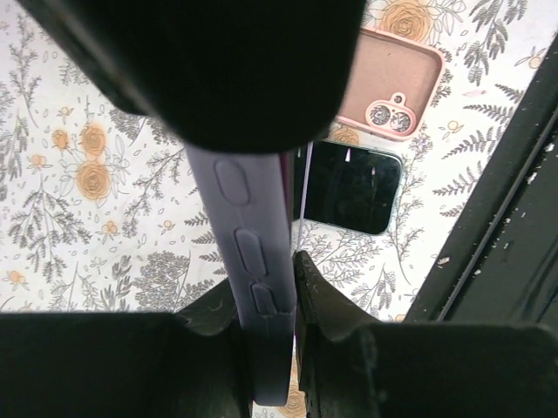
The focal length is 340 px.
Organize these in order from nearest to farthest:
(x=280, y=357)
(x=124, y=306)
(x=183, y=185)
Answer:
(x=280, y=357), (x=183, y=185), (x=124, y=306)

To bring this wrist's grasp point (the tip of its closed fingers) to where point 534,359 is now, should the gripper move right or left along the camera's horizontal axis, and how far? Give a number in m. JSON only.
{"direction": "right", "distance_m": 0.025}

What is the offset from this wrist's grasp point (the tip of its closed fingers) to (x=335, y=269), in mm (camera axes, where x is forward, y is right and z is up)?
(162, 52, -33)

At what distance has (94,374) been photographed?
30 millimetres

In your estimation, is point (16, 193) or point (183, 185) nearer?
point (183, 185)

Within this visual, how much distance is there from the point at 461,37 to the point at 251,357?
29.6 centimetres

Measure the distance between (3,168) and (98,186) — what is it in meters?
0.12

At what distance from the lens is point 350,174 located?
0.29m

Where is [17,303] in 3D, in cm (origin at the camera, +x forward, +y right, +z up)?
(39.0, -30.5, -10.6)

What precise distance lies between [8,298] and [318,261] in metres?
0.36

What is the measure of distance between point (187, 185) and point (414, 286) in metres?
0.23

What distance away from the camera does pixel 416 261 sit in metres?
0.30

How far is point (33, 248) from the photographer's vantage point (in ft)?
1.23

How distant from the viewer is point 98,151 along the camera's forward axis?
0.34 meters

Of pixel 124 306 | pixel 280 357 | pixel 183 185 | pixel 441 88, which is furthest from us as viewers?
pixel 124 306

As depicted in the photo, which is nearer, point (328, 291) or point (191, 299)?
point (328, 291)

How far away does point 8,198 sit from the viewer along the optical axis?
1.224 ft

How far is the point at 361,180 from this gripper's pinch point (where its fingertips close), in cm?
16.4

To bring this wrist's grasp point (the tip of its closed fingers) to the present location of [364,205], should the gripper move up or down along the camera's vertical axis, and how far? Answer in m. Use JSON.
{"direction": "up", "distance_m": 0.025}

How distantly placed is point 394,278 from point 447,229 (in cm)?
6.2

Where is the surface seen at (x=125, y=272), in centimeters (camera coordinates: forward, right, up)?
(35.6, -16.2, -6.3)

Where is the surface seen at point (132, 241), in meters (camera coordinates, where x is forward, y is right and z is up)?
(0.350, -0.153, -0.030)

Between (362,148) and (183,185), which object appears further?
(183,185)

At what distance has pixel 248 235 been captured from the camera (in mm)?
68

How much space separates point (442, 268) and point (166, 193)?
10.44 inches

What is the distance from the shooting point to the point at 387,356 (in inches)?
1.23

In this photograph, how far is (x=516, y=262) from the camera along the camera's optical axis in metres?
0.28
